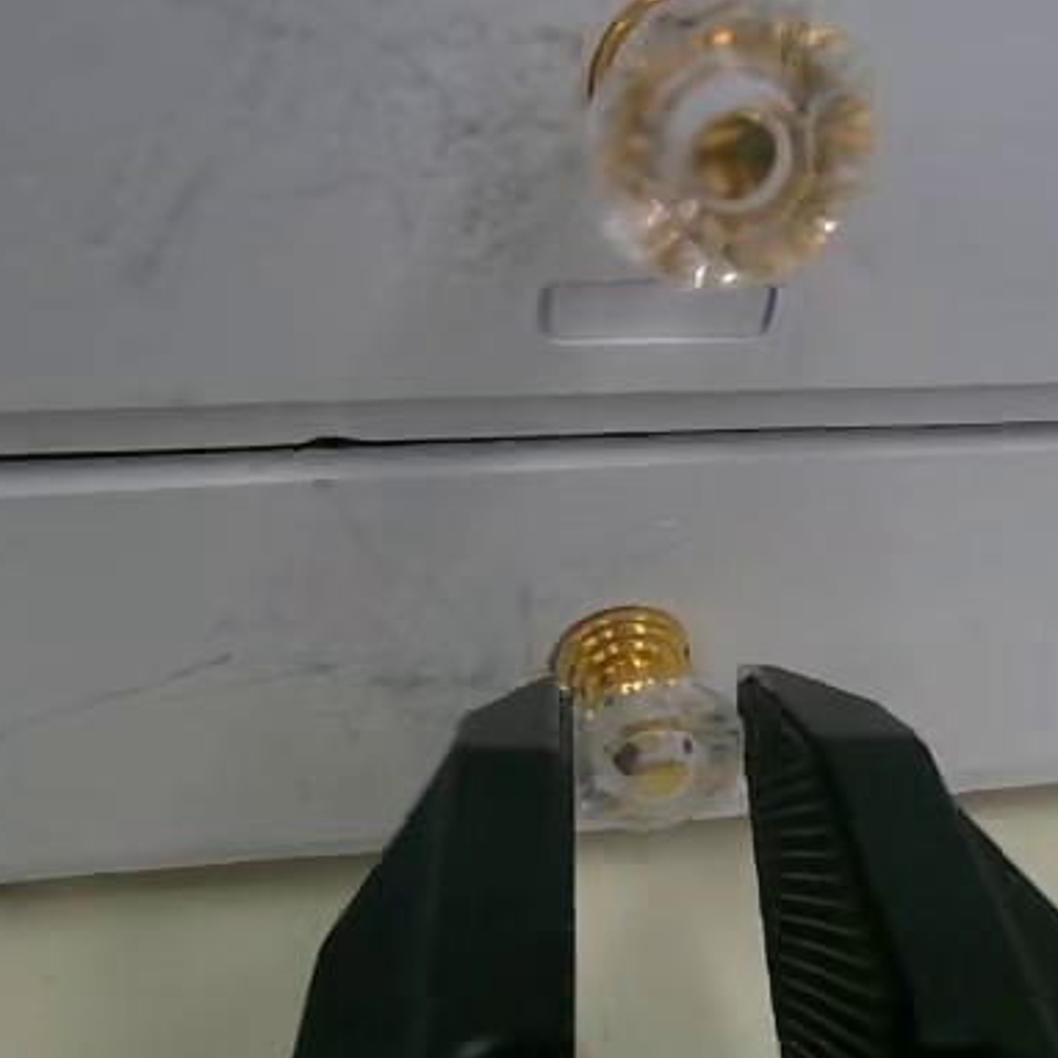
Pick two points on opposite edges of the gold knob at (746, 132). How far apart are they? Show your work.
Physical size ~ 1.9 cm
Edge pixels: (591, 132), (871, 132)
Size in the image = 871 - 591 = 280 px
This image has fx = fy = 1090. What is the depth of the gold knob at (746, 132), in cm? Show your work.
Distance = focal length * physical size / size in the image = 1090 * 1.9 / 280 = 7.4 cm
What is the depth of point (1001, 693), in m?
0.12
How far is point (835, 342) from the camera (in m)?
0.09
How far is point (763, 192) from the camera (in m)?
0.07
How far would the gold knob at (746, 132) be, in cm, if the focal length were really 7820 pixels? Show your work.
Distance = focal length * physical size / size in the image = 7820 * 1.9 / 280 = 53.1 cm
